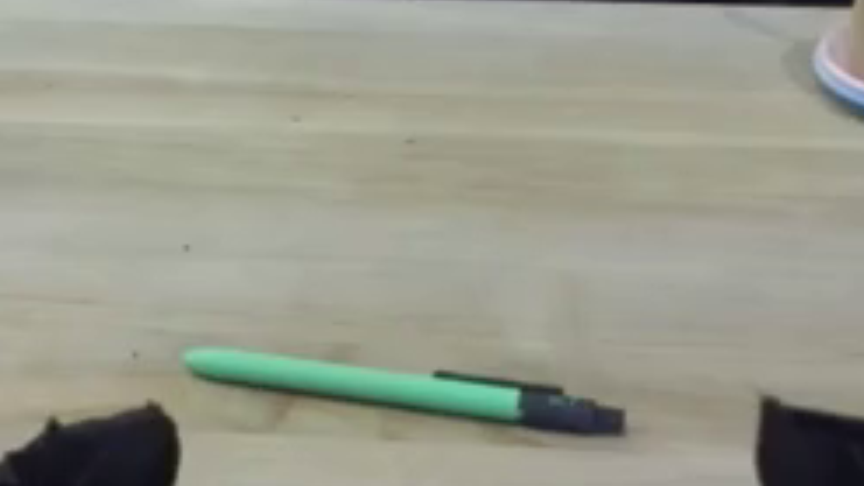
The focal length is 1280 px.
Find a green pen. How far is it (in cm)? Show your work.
Location: (540, 407)
Endpoints: (187, 356), (623, 418)
Size in the image = √((623 - 187)² + (418 - 356)²) = 440 px
Real size ≈ 14.4 cm
Depth = focal length · real size / size in the image = 1280 · 14.4 / 440 = 41.9 cm
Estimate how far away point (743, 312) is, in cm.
45.1
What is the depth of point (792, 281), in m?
0.465
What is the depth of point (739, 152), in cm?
53.2
